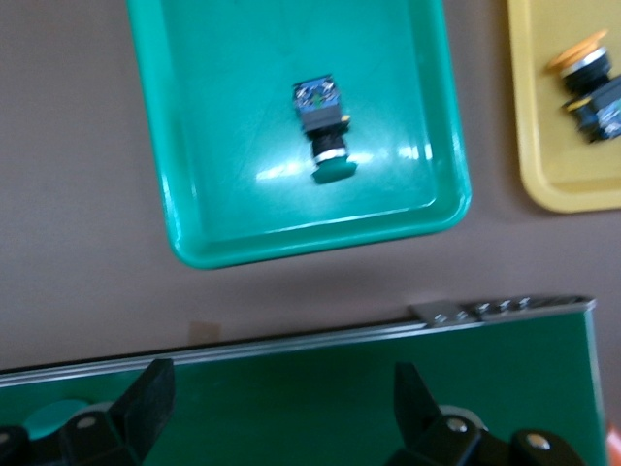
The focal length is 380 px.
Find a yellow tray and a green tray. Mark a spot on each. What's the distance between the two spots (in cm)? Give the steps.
Yellow tray: pixel (570, 175), depth ≈ 31.6 cm
Green tray: pixel (220, 62), depth ≈ 33.2 cm
Offset across the image ≈ 31.7 cm
Depth offset = 33.2 - 31.6 = 1.6 cm
Straight-line distance = sqrt(offset across the image^2 + depth offset^2) = sqrt(31.7^2 + 1.6^2) = 31.7 cm
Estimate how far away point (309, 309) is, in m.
0.337
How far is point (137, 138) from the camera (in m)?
0.339
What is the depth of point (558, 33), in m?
0.312
